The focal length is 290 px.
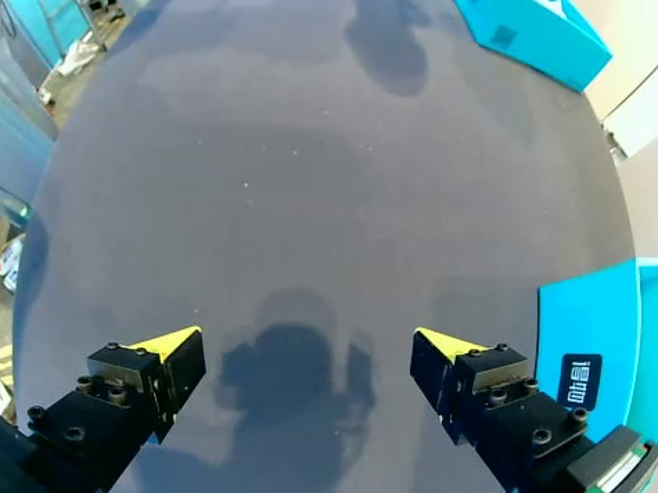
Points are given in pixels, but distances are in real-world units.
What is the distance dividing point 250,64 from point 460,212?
0.309 m

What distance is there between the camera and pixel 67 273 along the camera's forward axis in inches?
8.87

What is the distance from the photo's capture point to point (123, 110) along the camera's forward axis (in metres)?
0.278

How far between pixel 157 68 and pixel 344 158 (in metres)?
0.298

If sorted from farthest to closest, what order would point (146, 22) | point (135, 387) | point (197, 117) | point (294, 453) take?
point (146, 22) > point (197, 117) > point (294, 453) > point (135, 387)

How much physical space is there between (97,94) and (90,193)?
0.174 m

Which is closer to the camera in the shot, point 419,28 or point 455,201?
point 455,201

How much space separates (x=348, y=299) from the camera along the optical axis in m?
0.254

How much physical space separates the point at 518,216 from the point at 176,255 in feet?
1.226

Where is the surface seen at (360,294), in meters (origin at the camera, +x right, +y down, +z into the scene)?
(0.028, 0.042, 0.256)

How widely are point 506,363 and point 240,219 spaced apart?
24.2 cm

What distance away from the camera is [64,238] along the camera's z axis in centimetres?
23.3

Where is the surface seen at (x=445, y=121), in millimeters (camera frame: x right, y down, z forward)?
(145, -150, 313)

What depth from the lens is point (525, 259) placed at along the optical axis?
281mm

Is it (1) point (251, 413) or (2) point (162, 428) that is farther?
(1) point (251, 413)

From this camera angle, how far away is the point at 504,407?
55 mm

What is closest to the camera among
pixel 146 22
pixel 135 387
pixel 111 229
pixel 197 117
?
pixel 135 387

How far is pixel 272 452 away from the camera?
8.41 inches

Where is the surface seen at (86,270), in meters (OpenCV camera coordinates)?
(-0.255, 0.031, 0.230)

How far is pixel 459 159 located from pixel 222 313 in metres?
0.296

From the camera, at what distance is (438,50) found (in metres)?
0.351

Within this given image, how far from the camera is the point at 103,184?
0.831 ft

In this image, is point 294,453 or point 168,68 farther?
point 168,68
